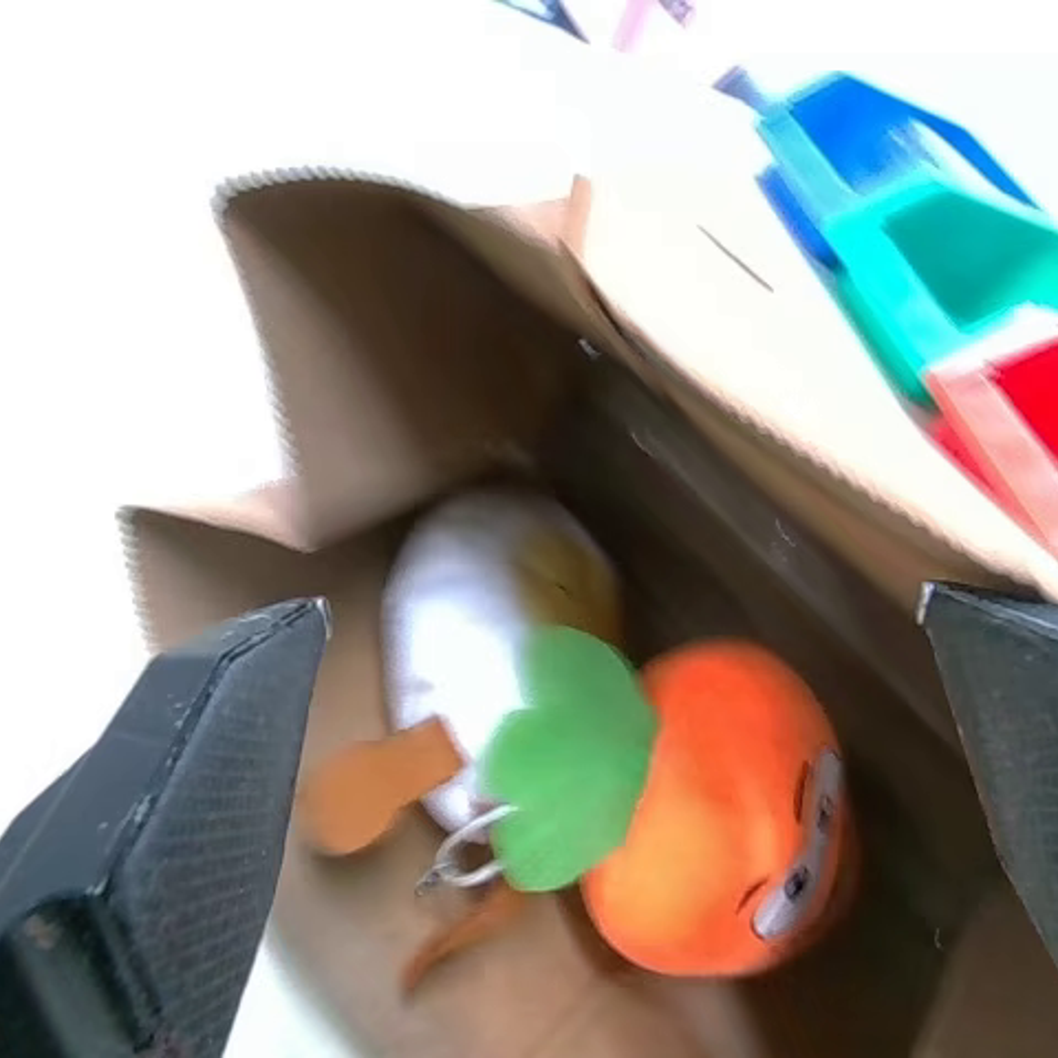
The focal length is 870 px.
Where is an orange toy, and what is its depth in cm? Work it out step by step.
Pixel: (735, 869)
Edges: (690, 974), (782, 663)
Size in the image = sqrt((782 - 690)^2 + (974 - 663)^2) = 324 px
Real size: about 6.4 cm
Depth = focal length * real size / size in the image = 870 * 6.4 / 324 = 17.2 cm
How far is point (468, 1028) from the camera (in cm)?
16.2
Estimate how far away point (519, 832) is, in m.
0.167
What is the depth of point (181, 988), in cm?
6.5
